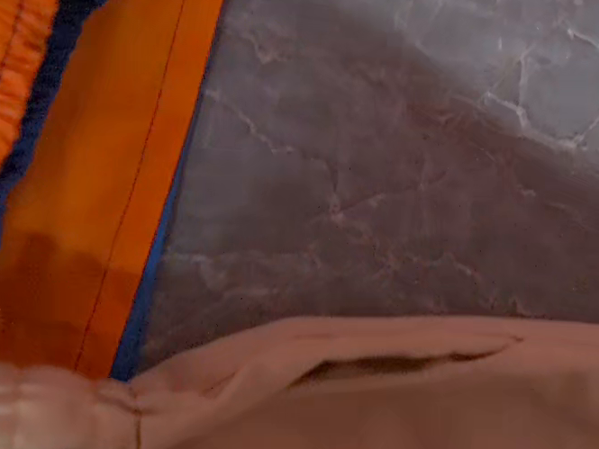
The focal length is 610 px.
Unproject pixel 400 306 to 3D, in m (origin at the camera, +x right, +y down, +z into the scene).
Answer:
(0.038, 0.029, 0.224)

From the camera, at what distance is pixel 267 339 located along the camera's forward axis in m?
0.19

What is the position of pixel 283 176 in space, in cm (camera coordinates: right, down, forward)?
(-0.5, -1.4, 21.5)

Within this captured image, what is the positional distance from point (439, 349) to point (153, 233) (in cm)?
9.8

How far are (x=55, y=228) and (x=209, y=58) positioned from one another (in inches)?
2.75

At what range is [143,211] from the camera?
7.83 inches

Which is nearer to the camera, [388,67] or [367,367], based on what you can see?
[367,367]

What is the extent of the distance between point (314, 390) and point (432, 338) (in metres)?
0.04

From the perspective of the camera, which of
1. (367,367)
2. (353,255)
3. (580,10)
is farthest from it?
(580,10)

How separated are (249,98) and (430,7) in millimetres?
72

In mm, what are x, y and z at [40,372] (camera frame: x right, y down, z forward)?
(-67, 37, 160)

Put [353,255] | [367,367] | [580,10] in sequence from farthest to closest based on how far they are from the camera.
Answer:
[580,10], [353,255], [367,367]

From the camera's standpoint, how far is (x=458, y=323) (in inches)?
7.83

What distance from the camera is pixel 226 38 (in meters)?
0.21

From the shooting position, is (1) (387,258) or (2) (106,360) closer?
(2) (106,360)

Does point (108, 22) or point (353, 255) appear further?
point (353, 255)

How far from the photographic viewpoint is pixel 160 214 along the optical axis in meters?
0.20

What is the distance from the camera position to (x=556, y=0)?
0.24 metres

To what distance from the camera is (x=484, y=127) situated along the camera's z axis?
0.23 meters

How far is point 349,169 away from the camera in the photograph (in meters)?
0.22

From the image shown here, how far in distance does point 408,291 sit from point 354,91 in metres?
0.07

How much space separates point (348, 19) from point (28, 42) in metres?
0.11

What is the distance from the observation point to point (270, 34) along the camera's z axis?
21.6cm
